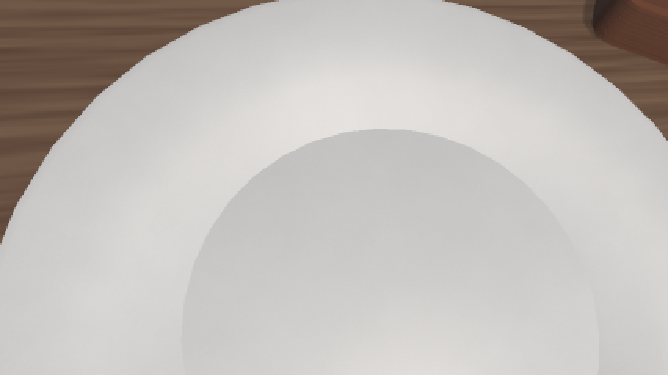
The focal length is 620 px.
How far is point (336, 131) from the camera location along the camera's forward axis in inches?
9.77

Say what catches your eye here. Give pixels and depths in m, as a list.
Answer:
- plate (364,269): 0.228 m

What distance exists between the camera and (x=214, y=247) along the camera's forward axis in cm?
22.6

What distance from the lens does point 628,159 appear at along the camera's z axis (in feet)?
0.801

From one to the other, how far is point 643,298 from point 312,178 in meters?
0.137

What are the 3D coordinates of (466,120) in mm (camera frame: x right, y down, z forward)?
(55, -28, 253)

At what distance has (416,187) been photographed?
0.242 m

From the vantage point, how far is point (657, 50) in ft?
0.910

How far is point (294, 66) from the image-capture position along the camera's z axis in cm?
24.8

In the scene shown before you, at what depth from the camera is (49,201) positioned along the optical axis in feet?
0.700

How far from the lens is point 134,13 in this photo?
0.868 ft

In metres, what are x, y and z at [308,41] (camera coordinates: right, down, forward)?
(-0.010, -0.058, 0.250)

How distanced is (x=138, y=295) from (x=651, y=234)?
19.3 centimetres
